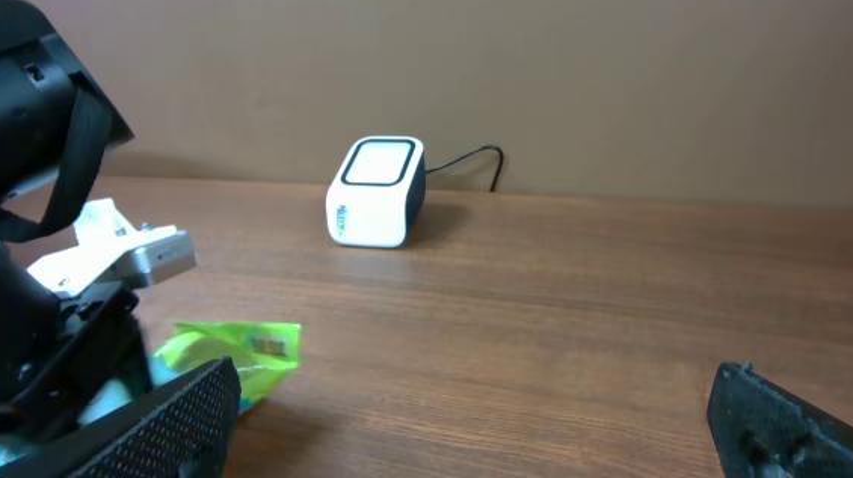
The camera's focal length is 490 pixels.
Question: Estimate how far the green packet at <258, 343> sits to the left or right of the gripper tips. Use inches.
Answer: left: 5.4 in

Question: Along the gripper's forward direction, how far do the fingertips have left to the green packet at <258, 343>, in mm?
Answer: around 173 mm

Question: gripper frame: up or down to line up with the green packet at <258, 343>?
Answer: down

